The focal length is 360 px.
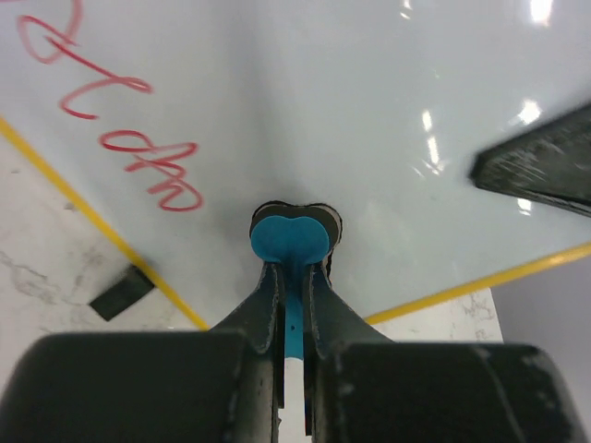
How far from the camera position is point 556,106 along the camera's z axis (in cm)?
12.1

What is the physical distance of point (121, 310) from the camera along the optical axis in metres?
0.17

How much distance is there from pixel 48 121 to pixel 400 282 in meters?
0.17

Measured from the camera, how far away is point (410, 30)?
11.8 centimetres

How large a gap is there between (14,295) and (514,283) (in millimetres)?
481

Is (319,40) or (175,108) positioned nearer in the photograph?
(319,40)

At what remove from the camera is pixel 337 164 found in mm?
146

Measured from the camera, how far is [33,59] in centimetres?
14.4

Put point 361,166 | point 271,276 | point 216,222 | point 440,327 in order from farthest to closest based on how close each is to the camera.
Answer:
point 440,327 → point 216,222 → point 361,166 → point 271,276

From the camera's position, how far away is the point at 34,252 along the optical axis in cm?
17.1

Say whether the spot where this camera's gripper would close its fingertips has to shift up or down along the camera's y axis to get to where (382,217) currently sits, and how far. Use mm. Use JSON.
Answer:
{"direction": "up", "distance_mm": 21}

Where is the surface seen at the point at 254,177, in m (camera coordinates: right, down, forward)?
(-0.020, -0.019, 0.155)

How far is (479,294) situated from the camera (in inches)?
15.18

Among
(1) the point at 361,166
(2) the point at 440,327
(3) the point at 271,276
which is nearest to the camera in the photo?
(3) the point at 271,276

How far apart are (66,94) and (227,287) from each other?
114 mm

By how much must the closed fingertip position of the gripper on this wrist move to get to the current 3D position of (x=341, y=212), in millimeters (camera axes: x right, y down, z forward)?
(19, -23, 7)

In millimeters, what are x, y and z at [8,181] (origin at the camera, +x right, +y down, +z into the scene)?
(-137, -19, 168)

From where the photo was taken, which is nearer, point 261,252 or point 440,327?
point 261,252

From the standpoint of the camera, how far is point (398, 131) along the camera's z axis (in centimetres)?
13.5

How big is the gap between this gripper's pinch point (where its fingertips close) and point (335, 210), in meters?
0.03

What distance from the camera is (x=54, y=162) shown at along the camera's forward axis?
0.17m

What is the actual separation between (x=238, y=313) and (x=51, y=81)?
13.1 cm

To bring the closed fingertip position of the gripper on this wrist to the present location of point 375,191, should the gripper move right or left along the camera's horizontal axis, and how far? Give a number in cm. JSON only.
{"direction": "right", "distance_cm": 3.2}

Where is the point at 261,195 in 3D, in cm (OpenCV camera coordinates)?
(-1.7, -1.2, 15.9)

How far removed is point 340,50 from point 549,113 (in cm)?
7.5

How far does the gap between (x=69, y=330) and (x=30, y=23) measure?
13.9 centimetres
